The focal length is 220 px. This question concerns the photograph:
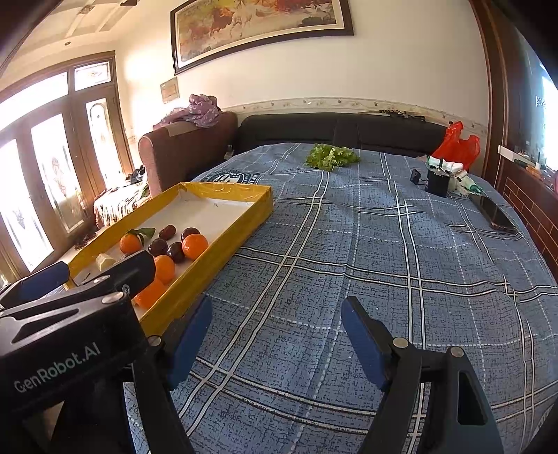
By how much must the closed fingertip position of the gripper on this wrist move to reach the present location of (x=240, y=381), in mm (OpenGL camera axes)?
(-29, -73, -11)

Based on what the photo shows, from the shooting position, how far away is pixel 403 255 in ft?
0.789

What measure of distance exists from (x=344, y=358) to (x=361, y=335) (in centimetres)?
8.8

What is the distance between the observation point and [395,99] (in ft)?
3.903

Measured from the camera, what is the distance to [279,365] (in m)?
0.151

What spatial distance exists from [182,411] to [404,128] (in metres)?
1.681

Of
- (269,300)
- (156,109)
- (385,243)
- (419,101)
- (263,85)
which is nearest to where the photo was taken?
(269,300)

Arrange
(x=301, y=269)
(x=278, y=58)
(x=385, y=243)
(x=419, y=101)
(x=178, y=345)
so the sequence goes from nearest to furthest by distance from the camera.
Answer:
(x=178, y=345) < (x=301, y=269) < (x=385, y=243) < (x=419, y=101) < (x=278, y=58)

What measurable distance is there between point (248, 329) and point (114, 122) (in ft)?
11.626

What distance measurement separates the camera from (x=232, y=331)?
18.0 centimetres

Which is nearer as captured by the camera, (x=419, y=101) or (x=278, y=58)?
(x=419, y=101)

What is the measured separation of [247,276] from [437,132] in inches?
63.81

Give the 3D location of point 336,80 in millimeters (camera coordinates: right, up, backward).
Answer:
(478, 1267, -1292)

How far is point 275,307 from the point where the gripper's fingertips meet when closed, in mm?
77

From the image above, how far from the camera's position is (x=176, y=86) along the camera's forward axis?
176.6cm

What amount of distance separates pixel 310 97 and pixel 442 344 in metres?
1.841

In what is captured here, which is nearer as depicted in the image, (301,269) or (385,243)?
(301,269)

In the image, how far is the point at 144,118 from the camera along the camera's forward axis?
7.128 feet

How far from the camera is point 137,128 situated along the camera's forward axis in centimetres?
231.8

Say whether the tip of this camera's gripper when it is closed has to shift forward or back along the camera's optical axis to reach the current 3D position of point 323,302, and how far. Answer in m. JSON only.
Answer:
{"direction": "forward", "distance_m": 0.071}

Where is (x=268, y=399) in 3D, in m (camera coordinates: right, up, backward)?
(-0.005, -0.115, -0.125)

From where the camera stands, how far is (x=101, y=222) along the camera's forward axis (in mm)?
2000

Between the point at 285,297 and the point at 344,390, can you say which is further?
the point at 285,297

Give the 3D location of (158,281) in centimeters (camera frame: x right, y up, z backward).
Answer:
(-12.5, -4.3, -20.1)

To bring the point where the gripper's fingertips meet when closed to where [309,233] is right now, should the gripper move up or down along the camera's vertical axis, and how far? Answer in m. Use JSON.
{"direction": "up", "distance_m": 0.047}

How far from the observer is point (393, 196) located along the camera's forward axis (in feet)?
1.081

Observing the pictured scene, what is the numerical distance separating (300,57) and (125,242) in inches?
72.94
